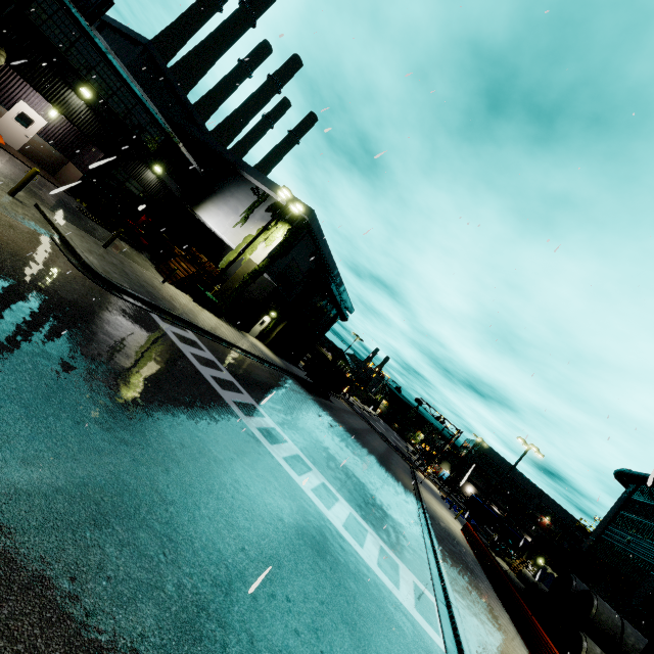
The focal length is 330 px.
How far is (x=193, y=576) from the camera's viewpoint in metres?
4.54

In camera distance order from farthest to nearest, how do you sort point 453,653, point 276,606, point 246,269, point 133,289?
point 246,269 > point 133,289 > point 453,653 > point 276,606

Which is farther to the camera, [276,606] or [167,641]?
[276,606]

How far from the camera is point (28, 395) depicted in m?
4.98

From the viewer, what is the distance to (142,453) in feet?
19.3

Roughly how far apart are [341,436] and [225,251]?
19750 mm

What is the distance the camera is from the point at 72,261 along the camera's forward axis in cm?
1125

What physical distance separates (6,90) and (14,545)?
1002 inches

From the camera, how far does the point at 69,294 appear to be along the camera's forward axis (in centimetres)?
907

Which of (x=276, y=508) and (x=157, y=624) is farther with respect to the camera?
(x=276, y=508)

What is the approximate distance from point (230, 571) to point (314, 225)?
2325cm

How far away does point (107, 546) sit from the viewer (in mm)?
3980

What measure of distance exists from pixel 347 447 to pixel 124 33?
49985 mm

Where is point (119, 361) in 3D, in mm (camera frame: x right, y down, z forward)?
(-5112, 842, 8039)

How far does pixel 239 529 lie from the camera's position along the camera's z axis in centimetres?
615

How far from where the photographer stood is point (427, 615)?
9.35 m

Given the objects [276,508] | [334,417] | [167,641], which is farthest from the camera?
[334,417]

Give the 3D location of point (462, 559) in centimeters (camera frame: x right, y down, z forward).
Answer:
(768, 1319, 1855)

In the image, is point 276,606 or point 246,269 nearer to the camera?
point 276,606

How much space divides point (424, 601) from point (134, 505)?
9777mm

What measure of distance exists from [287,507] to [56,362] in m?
6.10

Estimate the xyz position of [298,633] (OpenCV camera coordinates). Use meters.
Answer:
(-0.44, 4.81, 5.14)

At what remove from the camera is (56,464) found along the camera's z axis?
4379mm
